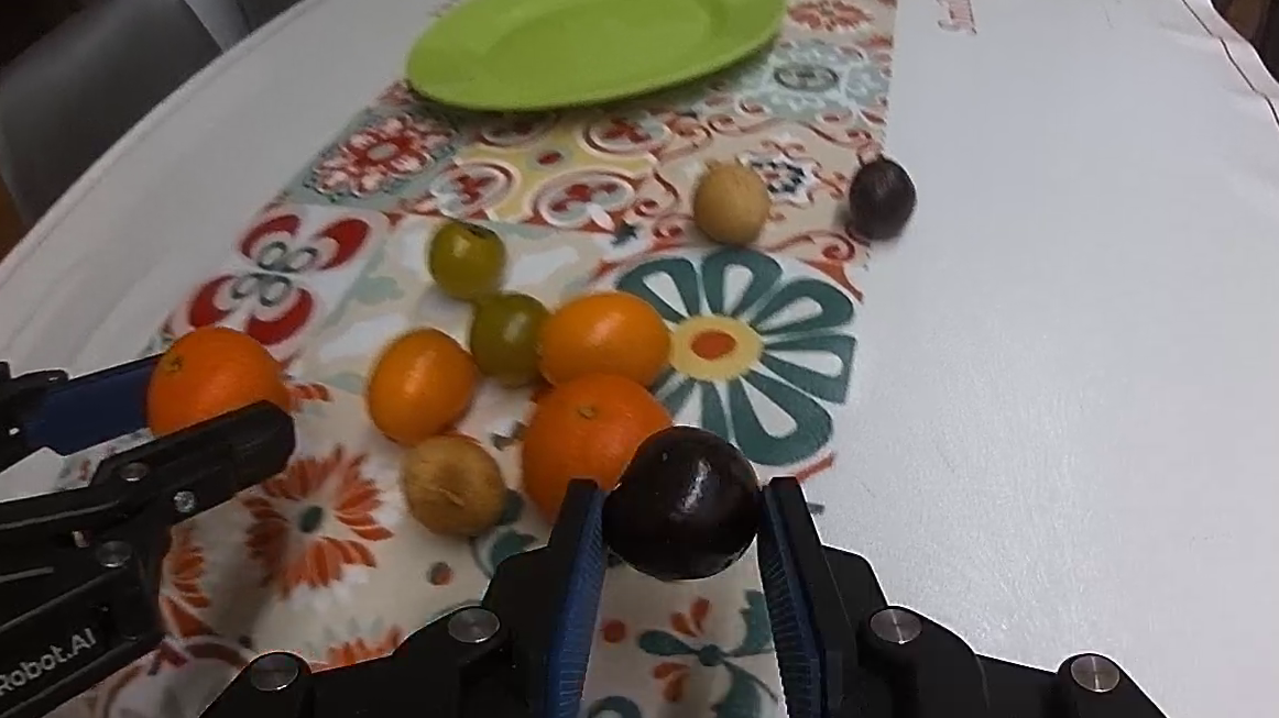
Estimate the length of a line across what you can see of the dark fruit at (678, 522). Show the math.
Real size ≈ 2.8 cm
Edges: (646, 574), (728, 443)
Apparent size = √((728 - 646)² + (574 - 443)²) = 155 px
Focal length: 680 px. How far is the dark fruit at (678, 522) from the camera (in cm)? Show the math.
Depth = focal length · real size / apparent size = 680 · 2.8 / 155 = 12.3 cm
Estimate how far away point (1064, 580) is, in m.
0.147
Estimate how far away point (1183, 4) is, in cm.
42.1
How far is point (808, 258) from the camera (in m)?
0.236
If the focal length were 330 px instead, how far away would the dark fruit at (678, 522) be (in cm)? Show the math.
Depth = focal length · real size / apparent size = 330 · 2.8 / 155 = 6.0 cm
